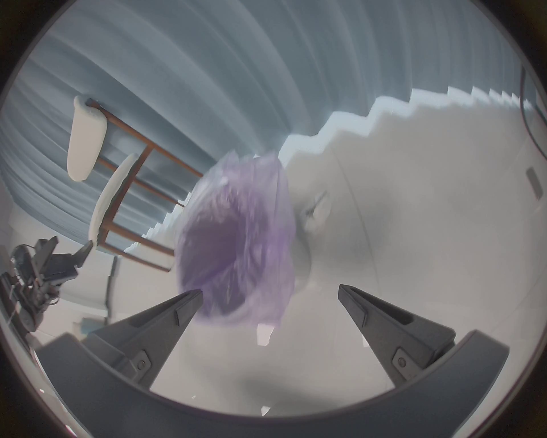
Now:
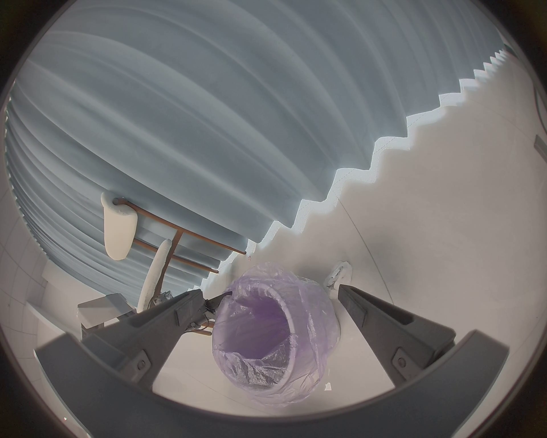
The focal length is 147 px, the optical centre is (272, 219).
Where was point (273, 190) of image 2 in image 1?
[264, 111]
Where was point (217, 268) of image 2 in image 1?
[184, 200]
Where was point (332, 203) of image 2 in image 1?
[321, 145]
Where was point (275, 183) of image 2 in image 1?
[268, 105]
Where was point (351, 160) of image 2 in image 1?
[351, 105]
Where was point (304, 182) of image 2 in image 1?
[299, 110]
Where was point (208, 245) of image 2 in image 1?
[178, 171]
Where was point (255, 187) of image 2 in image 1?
[247, 101]
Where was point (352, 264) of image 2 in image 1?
[333, 198]
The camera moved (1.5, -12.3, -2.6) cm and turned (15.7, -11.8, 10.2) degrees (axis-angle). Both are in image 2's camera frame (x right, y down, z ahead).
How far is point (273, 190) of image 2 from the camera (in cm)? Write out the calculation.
Match in image 1: (264, 111)
Lens distortion: too large to triangulate
Estimated depth ≈ 52.8 cm
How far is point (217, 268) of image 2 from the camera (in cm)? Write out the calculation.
Match in image 1: (184, 200)
Lens distortion: too large to triangulate
Estimated depth ≈ 95.4 cm
